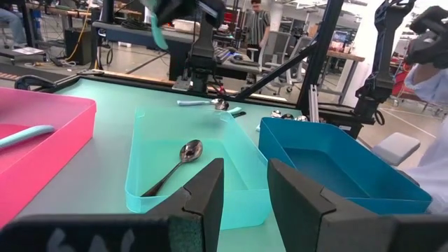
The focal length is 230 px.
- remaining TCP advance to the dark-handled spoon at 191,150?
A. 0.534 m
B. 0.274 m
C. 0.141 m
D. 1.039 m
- B.
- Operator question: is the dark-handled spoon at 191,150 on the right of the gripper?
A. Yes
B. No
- B.
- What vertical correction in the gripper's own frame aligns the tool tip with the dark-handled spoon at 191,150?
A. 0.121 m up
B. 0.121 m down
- B.
